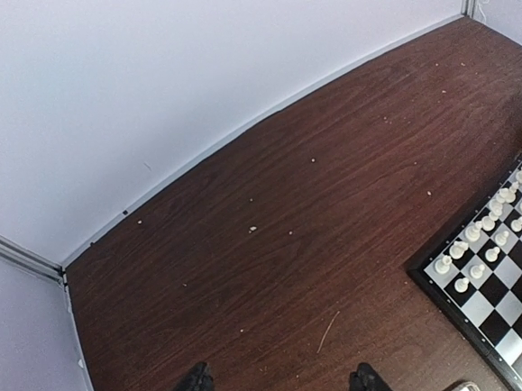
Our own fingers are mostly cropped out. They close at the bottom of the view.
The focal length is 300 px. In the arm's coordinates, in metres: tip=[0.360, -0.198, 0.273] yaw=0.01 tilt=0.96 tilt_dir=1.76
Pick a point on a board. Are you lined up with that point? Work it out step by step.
Board: at (508, 311)
Going straight down, the gripper lands at: (338, 376)
Gap right in the image ≈ 0.209 m
Gap up in the image ≈ 0.046 m
Image right, in the arm's axes = (cos(yaw), sin(yaw)) = (cos(0.01), sin(0.01)) = (1.000, 0.010)
Image up, in the arm's axes = (-sin(yaw), cos(yaw)) = (-0.010, 1.000)
Move = gap right × image right + gap up × image up = 0.209 × (1.000, 0.010) + 0.046 × (-0.010, 1.000) = (0.209, 0.048) m
Goal = tip + move = (0.360, -0.198) + (0.209, 0.048) = (0.569, -0.150) m
Length of the move = √(0.209² + 0.048²) = 0.214 m
Lined up (within 0.02 m)? 0.214 ≥ 0.02, so no
